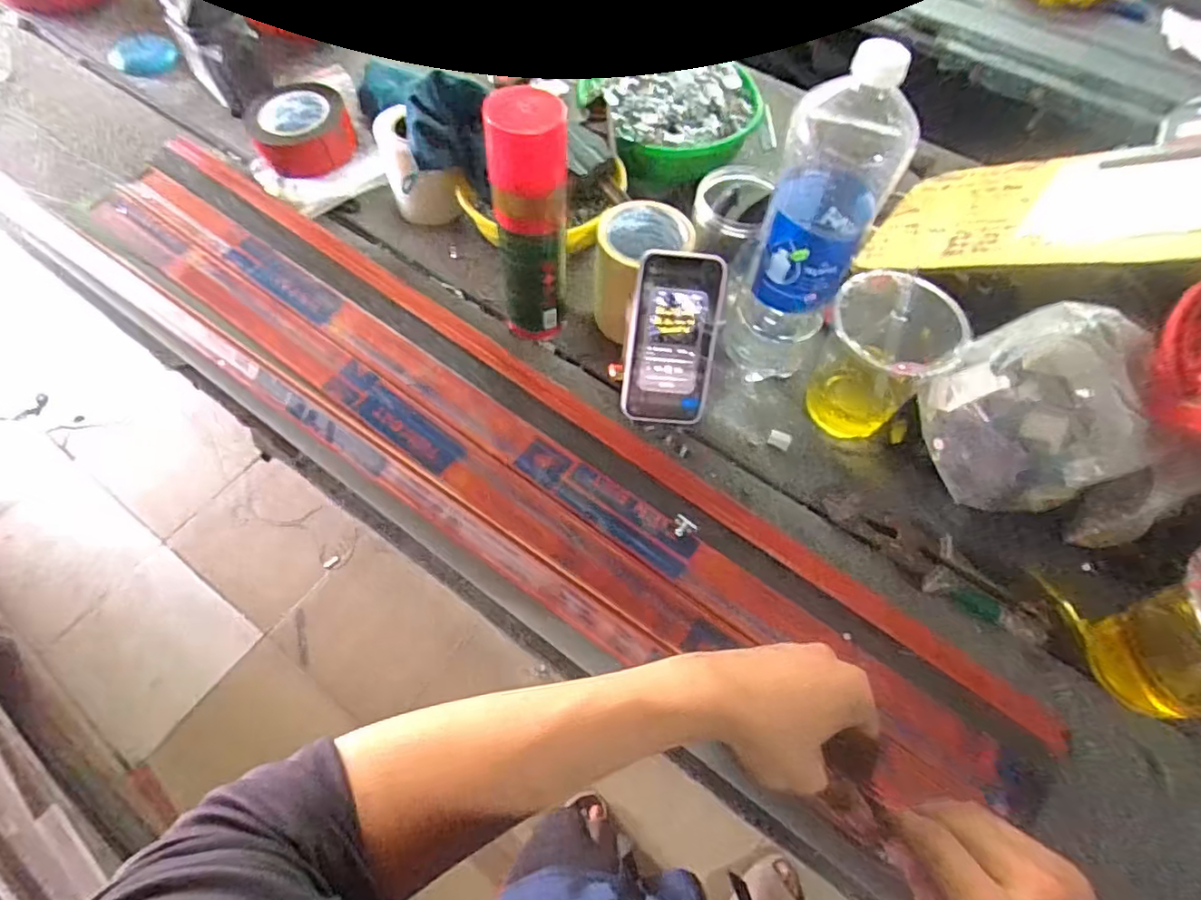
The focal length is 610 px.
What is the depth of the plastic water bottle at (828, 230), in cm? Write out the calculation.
Edges: (904, 44), (740, 371)
True size parallel to the image plane ≈ 31.0 cm
Apparent size = sqrt((904 - 740)^2 + (371 - 44)^2) = 366 px
Distance from the camera = focal length * true size / apparent size = 610 * 31.0 / 366 = 51.7 cm
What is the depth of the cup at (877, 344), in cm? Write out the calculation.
Edges: (945, 291), (812, 423)
True size parallel to the image plane ≈ 17.5 cm
Apparent size = sqrt((945 - 812)^2 + (423 - 291)^2) = 187 px
Distance from the camera = focal length * true size / apparent size = 610 * 17.5 / 187 = 57.1 cm
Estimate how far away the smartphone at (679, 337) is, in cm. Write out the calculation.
Edges: (688, 252), (657, 424)
True size parallel to the image plane ≈ 16.8 cm
Apparent size = sqrt((688 - 657)^2 + (424 - 252)^2) = 175 px
Distance from the camera = focal length * true size / apparent size = 610 * 16.8 / 175 = 58.6 cm
